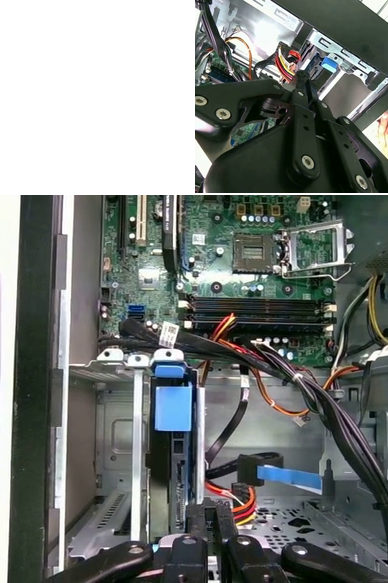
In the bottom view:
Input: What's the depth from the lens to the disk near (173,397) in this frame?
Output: approximately 18.8 cm
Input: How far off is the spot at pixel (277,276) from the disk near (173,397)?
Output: approximately 21.8 cm
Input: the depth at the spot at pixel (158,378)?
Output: approximately 19.1 cm
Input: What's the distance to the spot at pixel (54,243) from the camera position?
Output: approximately 17.5 cm
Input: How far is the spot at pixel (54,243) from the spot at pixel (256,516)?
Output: approximately 28.0 cm
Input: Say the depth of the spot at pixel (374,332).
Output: approximately 31.6 cm
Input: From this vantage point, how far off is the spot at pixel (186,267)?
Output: approximately 32.6 cm
